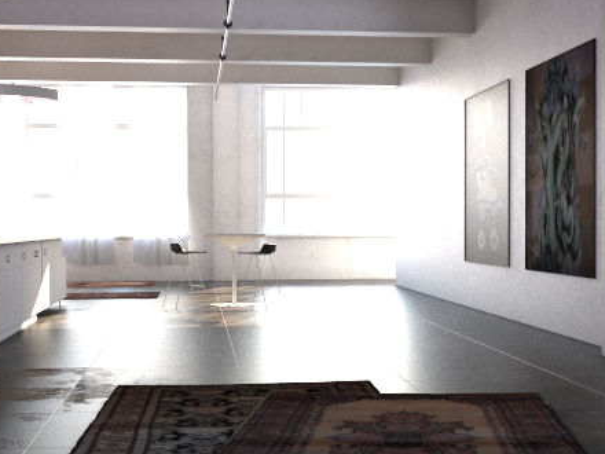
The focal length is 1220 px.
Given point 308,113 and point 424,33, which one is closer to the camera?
point 424,33

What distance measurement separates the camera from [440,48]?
1745 cm

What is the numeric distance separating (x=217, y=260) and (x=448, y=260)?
7.43 metres

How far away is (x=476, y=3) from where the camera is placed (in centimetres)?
1520

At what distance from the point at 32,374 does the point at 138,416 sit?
2318mm

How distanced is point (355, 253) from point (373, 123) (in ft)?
8.55

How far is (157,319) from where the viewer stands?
13.7 metres

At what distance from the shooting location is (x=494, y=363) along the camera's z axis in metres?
9.19

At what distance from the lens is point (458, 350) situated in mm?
10230

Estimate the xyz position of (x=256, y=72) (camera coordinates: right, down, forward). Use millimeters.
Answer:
(-780, -2630, 20804)

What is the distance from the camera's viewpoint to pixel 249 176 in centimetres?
2354

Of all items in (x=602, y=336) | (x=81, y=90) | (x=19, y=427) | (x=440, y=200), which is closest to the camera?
(x=19, y=427)

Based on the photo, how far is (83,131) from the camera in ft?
76.4

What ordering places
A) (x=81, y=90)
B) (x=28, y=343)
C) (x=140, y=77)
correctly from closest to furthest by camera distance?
(x=28, y=343) < (x=140, y=77) < (x=81, y=90)

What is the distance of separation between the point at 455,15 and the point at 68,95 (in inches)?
401

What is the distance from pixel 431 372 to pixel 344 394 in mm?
1391

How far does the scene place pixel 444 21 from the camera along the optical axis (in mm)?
15258

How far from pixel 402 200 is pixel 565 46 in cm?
941

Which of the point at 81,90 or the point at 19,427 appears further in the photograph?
the point at 81,90

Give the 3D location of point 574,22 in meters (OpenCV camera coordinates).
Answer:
(2.52, -1.90, 11.23)

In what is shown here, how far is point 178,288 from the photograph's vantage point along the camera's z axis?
20635 millimetres

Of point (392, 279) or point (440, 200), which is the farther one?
point (392, 279)

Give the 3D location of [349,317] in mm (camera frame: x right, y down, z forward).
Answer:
(549, 1036, 13982)
